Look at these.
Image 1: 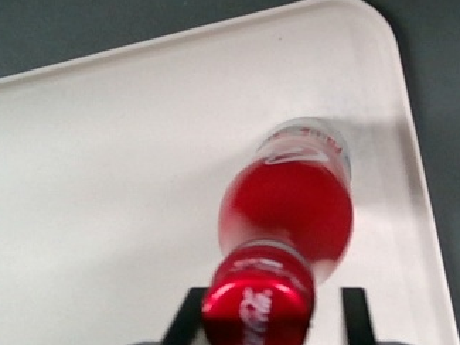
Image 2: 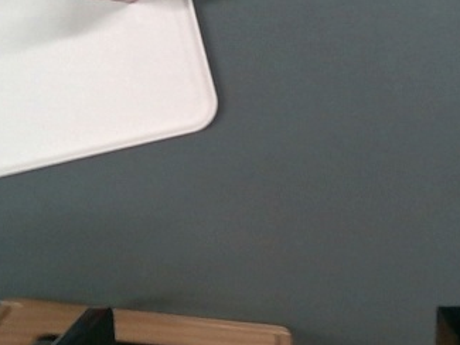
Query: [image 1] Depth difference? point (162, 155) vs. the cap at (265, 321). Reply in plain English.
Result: 19.0 centimetres behind.
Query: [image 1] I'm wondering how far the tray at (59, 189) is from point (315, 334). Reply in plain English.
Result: About 17.8 centimetres apart.
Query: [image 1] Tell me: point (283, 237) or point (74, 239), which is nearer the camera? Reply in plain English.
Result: Point (283, 237) is in front.
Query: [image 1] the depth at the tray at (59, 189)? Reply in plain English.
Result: Approximately 34.8 centimetres.
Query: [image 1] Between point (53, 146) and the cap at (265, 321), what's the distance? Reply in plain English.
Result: About 23.9 centimetres apart.
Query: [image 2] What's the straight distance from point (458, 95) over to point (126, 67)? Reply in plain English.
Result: They're about 37.8 centimetres apart.
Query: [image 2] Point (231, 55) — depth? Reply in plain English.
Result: About 60.2 centimetres from the camera.
